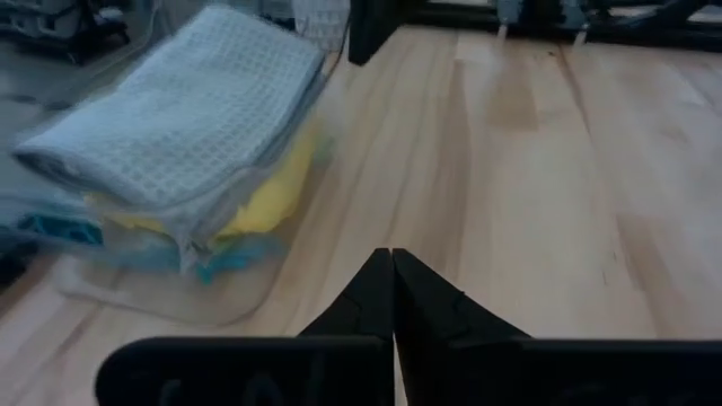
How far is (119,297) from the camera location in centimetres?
22.4

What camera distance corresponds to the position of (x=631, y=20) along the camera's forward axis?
516 millimetres

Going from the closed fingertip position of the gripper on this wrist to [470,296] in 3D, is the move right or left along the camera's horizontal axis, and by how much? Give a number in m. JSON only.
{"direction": "right", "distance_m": 0.056}

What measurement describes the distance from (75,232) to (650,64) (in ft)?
2.127

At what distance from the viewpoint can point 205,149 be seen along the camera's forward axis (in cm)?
20.5

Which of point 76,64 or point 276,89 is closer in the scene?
point 276,89

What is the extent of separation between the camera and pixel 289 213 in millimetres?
270

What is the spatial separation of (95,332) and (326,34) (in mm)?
427

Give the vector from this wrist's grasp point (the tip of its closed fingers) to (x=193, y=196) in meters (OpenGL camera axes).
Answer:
(-0.099, 0.025, -0.081)

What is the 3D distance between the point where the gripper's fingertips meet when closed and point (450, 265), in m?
0.143

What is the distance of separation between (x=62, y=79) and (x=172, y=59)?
2.942m

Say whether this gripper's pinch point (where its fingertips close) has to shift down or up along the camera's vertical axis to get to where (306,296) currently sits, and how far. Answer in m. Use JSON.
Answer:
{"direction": "down", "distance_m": 0.036}

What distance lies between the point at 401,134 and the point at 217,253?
0.677ft

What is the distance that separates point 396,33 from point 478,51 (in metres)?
0.129

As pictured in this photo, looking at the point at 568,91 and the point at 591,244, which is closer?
the point at 591,244

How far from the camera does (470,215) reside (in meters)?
0.276

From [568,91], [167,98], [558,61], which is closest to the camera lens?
[167,98]

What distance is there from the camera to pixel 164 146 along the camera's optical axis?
0.196 meters

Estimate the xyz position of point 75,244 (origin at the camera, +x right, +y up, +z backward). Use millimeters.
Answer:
(-194, -25, -242)

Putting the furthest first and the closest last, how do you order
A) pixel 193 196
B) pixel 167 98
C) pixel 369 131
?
pixel 369 131
pixel 167 98
pixel 193 196

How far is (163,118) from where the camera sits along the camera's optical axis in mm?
209

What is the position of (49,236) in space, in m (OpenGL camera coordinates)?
(-0.207, -0.019, -0.237)

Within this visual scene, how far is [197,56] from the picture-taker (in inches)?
9.84

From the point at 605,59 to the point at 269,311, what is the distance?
0.539 m

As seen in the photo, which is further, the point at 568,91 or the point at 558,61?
the point at 558,61

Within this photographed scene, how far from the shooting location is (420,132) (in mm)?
359

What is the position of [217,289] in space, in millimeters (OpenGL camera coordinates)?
(-92, -51, -229)
